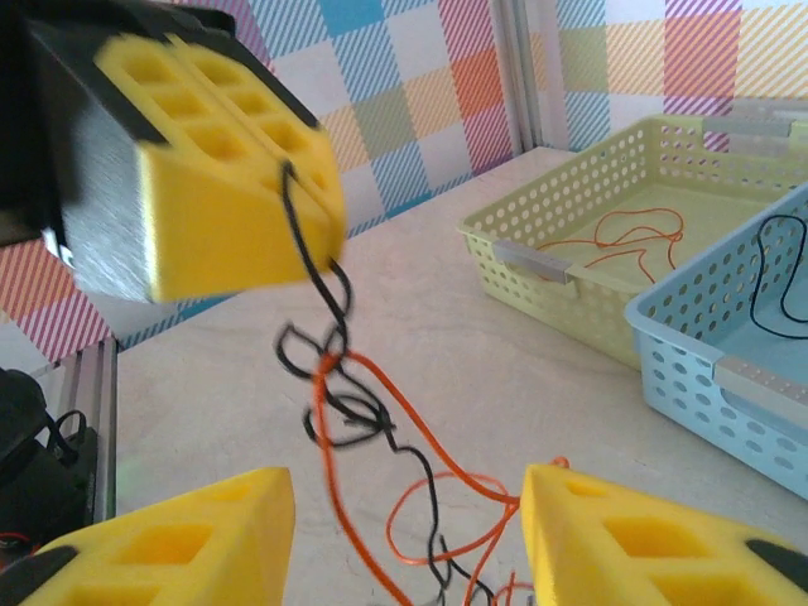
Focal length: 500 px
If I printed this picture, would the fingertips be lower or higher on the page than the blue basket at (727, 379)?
Lower.

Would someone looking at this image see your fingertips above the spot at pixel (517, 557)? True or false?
True.

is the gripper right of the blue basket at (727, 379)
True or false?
False.

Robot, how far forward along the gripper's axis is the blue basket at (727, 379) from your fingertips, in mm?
136

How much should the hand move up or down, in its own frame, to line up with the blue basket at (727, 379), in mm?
68 down

